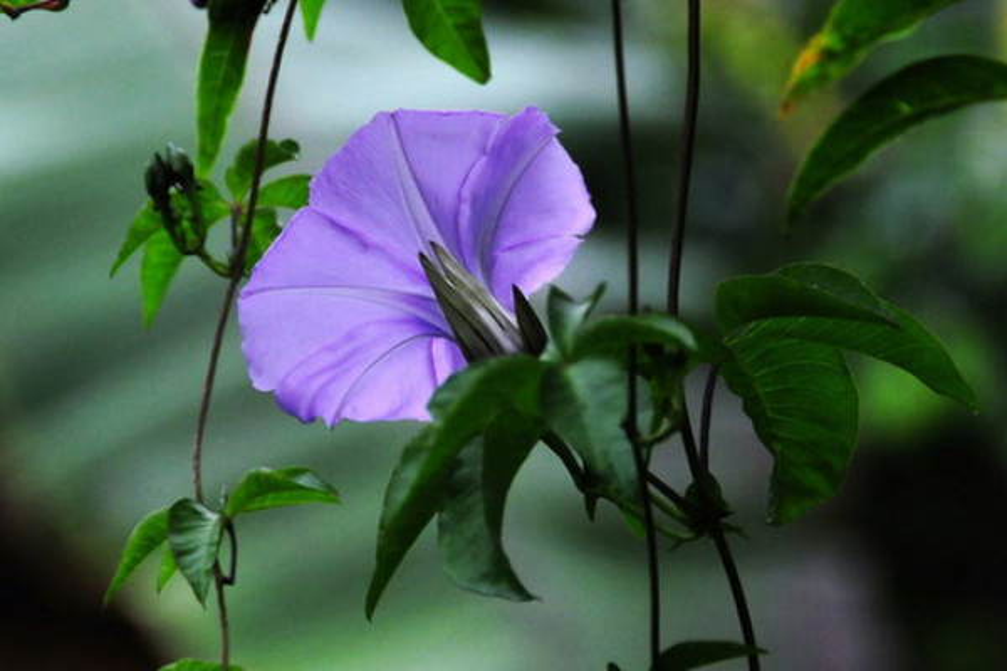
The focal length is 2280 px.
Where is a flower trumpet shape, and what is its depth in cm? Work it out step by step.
Pixel: (410, 262)
Edge pixels: (262, 390), (558, 131)
Size in pixels = sqrt((558 - 262)^2 + (390 - 131)^2) = 393 px
True size ≈ 7.5 cm
Distance from the camera = focal length * true size / size in pixels = 2280 * 7.5 / 393 = 43.5 cm
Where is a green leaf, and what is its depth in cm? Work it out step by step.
Pixel: (443, 447)
Edge pixels: (366, 611), (511, 356)
Size in pixels = sqrt((511 - 366)^2 + (611 - 356)^2) = 293 px
True size ≈ 4.6 cm
Distance from the camera = focal length * true size / size in pixels = 2280 * 4.6 / 293 = 35.8 cm
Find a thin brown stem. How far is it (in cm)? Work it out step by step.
Pixel: (707, 415)
Edge pixels: (704, 468), (712, 366)
Size in pixels = sqrt((712 - 704)^2 + (468 - 366)^2) = 102 px
True size ≈ 1.9 cm
Distance from the camera = focal length * true size / size in pixels = 2280 * 1.9 / 102 = 42.5 cm
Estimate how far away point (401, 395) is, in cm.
44.2
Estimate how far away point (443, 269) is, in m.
0.429
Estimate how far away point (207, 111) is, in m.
0.471
